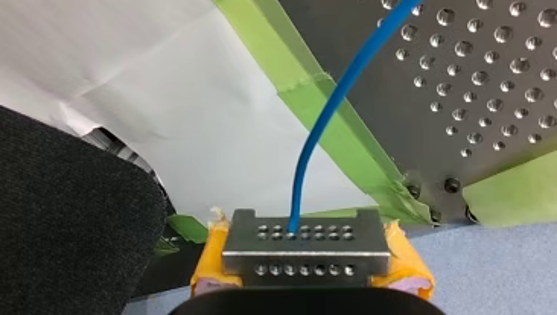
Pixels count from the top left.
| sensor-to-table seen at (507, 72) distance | 0.233 m |
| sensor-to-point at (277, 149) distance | 0.359 m |
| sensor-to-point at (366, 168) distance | 0.334 m |
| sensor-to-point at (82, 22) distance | 0.355 m |
